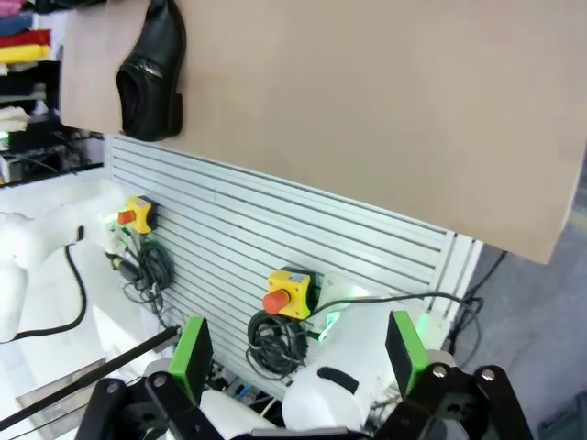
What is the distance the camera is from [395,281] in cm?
54.3

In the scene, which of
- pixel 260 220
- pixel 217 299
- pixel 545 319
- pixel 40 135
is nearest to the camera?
pixel 260 220

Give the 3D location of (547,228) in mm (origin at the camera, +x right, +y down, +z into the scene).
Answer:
(274, 2, 287)

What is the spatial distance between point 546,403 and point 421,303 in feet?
4.209

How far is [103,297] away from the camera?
6.417 feet

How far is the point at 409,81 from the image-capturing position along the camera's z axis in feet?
1.071

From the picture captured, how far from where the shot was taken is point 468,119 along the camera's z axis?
305 millimetres

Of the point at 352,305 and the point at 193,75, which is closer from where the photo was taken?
the point at 193,75

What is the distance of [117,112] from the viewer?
629 mm

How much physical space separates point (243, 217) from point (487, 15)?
57.0 centimetres

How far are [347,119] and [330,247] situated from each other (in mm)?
272

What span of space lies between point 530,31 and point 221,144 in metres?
0.442

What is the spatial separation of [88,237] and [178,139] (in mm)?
515

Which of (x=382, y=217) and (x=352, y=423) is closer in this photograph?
(x=352, y=423)

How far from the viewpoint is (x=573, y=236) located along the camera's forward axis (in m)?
0.882

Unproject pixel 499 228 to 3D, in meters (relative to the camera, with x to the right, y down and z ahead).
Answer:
(0.226, 0.002, 0.318)

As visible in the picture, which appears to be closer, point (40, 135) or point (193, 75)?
point (193, 75)

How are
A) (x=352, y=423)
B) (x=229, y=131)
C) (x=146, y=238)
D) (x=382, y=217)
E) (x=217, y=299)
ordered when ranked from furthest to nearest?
(x=146, y=238), (x=217, y=299), (x=382, y=217), (x=229, y=131), (x=352, y=423)

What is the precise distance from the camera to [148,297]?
36.87 inches

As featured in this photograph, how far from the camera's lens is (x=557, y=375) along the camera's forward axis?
3.308 ft

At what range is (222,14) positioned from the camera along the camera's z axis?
42.5cm

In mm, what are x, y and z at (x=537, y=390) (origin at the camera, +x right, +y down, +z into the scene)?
(1096, 734, 1071)

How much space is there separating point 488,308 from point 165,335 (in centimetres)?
113.9
